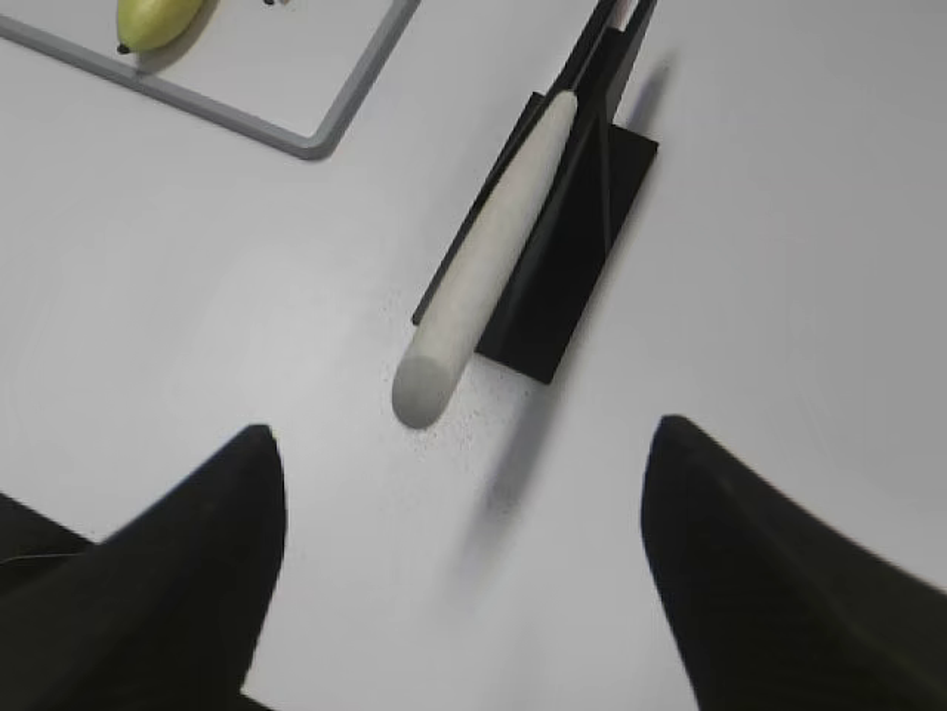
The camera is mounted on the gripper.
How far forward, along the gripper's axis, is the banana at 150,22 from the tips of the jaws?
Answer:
33.0 cm.
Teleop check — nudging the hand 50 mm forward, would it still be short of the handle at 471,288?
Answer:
Yep
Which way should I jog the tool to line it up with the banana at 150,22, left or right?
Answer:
From what I can see, left.
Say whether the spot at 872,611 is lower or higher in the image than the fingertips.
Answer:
The spot at 872,611 is lower in the image.
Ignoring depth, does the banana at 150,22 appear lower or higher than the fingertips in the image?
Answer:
The banana at 150,22 is higher in the image.
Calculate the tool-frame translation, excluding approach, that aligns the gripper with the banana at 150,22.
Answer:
The gripper should go 16.5 cm to the left and 6.0 cm up.
